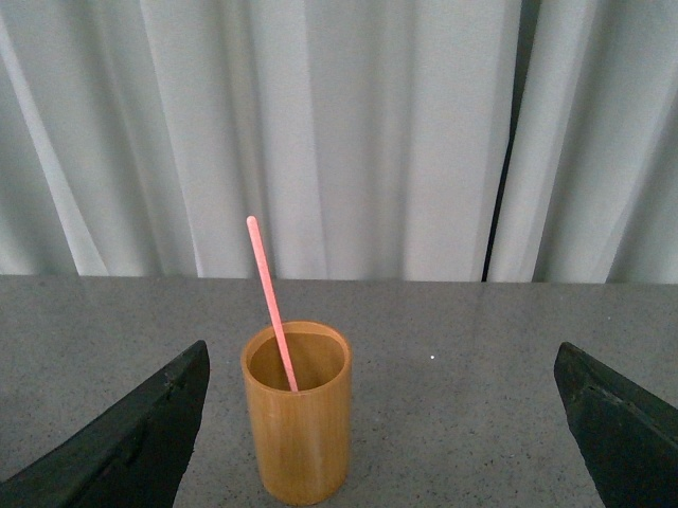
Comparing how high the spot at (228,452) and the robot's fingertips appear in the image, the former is lower.
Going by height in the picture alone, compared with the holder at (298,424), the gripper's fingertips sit higher.
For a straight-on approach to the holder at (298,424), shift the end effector 37 millimeters left and 173 millimeters down.
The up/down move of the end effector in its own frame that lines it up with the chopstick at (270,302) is 125 millimeters down.
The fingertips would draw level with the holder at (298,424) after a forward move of 117 millimeters.
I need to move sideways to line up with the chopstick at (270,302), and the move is 63 millimeters left.
